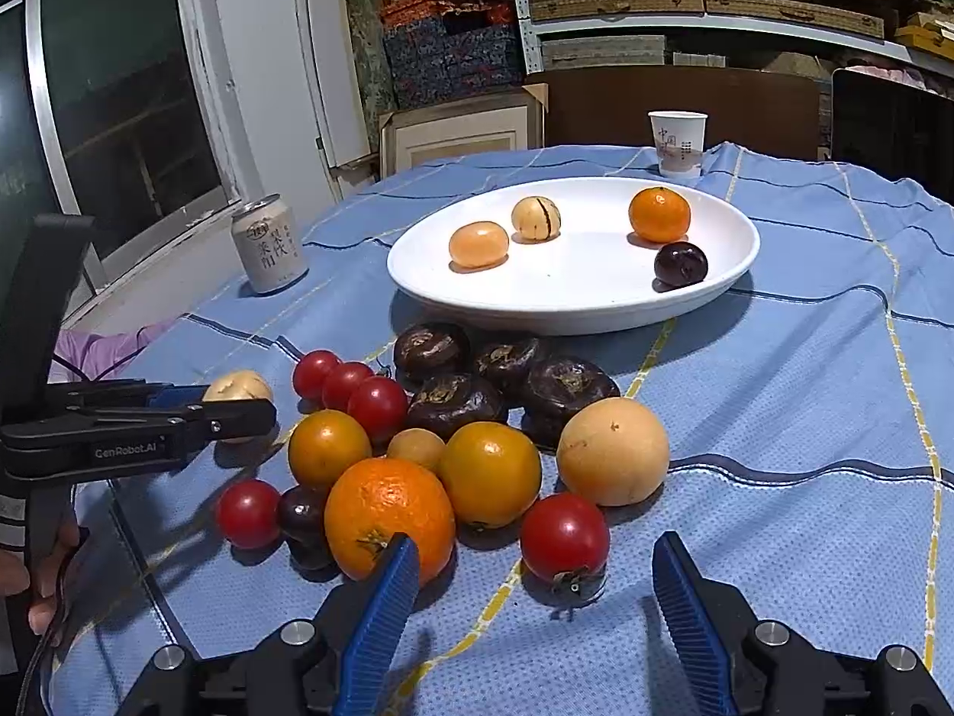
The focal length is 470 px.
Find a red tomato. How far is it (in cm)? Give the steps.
Pixel: (566, 537)
Edges: (521, 545), (606, 526)
Apparent size = √((606 − 521)² + (545 − 526)²) = 87 px
Physical size ≈ 2.7 cm
Distance from the camera = focal length × physical size / apparent size = 470 × 2.7 / 87 = 14.6 cm
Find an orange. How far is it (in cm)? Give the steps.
Pixel: (490, 468)
Edges: (490, 422), (490, 527)
Apparent size = 527 − 422 = 105 px
Physical size ≈ 3.7 cm
Distance from the camera = focal length × physical size / apparent size = 470 × 3.7 / 105 = 16.6 cm
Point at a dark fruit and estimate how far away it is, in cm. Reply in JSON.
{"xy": [681, 265], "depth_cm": 25.8}
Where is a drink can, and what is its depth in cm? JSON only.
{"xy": [269, 251], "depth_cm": 37.5}
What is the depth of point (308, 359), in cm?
23.9
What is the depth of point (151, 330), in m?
0.627
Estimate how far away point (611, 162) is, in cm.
58.7
